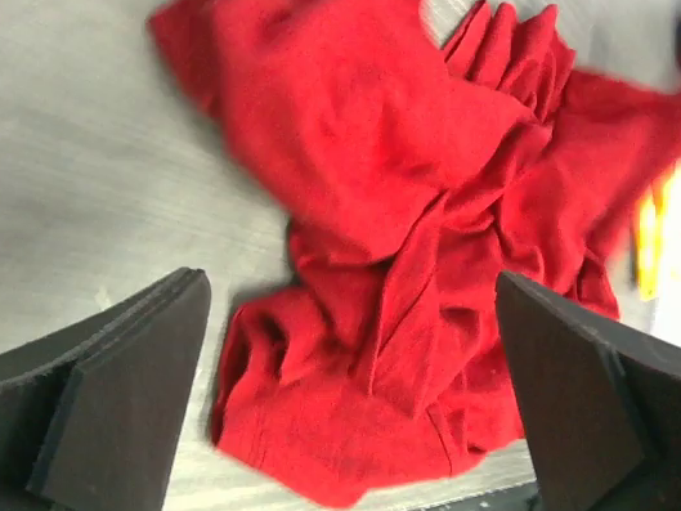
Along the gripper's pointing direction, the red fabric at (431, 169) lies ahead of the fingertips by 115 millimeters.
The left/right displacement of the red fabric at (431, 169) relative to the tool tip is 41 millimeters to the right.
